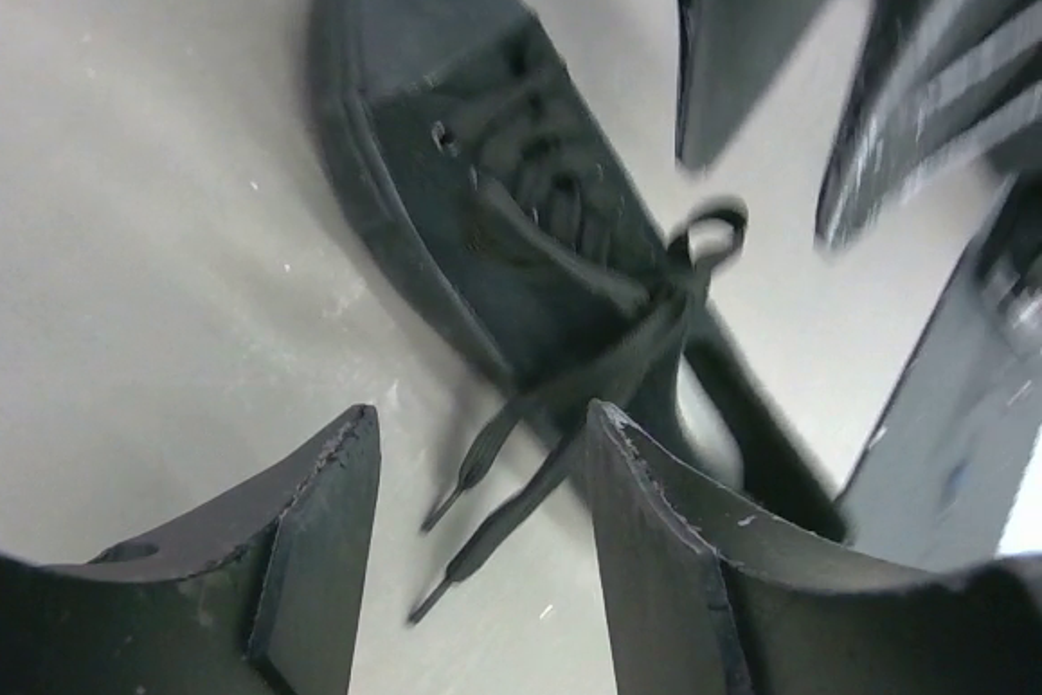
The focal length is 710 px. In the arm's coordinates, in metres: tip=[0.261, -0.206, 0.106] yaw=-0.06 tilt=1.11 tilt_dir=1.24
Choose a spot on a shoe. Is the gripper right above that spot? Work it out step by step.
Shoe: pixel (479, 180)
Going straight down, the gripper lands at: (352, 431)
Gap right in the image ≈ 0.025 m
Gap up in the image ≈ 0.076 m
Image right, in the arm's axes = (cos(yaw), sin(yaw)) = (cos(-0.06), sin(-0.06)) = (0.998, -0.060)
Image up, in the arm's axes = (-sin(yaw), cos(yaw)) = (0.060, 0.998)
Move = gap right × image right + gap up × image up = 0.025 × (0.998, -0.060) + 0.076 × (0.060, 0.998) = (0.030, 0.074) m
New position = tip + move = (0.261, -0.206) + (0.030, 0.074) = (0.291, -0.132) m
Distance to move = √(0.030² + 0.074²) = 0.080 m
Lined up (within 0.02 m)? 0.080 ≥ 0.02, so no
